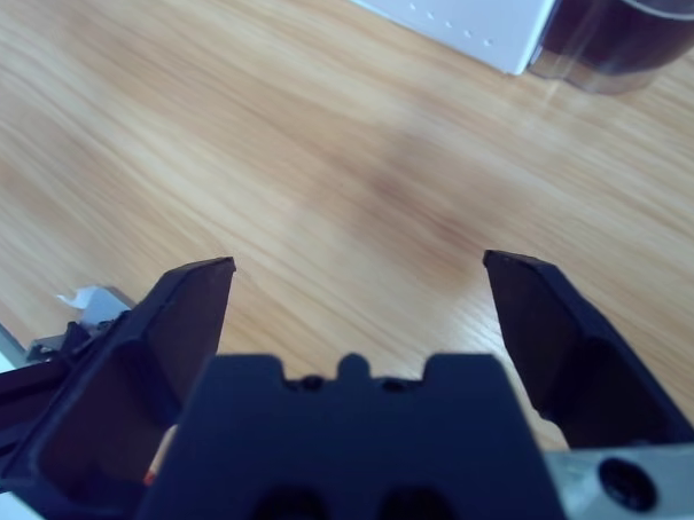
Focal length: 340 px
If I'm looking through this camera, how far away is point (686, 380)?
roughly 17.9 centimetres

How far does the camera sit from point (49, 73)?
roughly 30.0 centimetres

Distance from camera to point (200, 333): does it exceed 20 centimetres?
no

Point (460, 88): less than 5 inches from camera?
no

